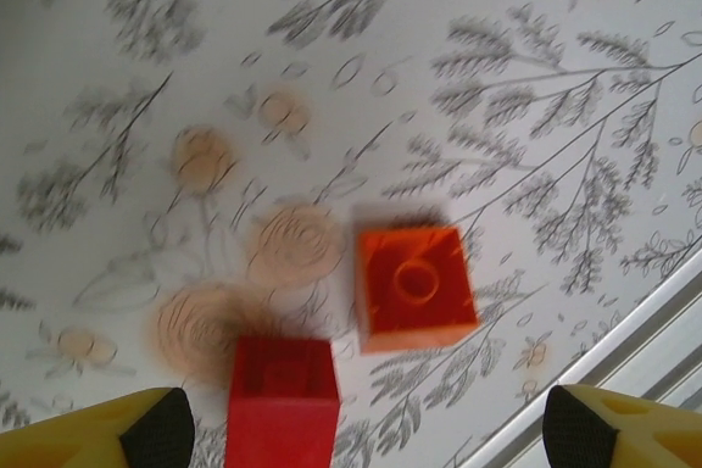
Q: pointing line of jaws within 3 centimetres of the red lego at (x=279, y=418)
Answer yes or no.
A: no
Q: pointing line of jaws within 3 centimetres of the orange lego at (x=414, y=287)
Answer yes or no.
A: yes
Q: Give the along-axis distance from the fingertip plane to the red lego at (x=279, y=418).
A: about 2.8 centimetres
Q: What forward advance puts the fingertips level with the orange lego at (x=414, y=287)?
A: about 5.0 centimetres
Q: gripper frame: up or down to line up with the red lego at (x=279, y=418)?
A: down
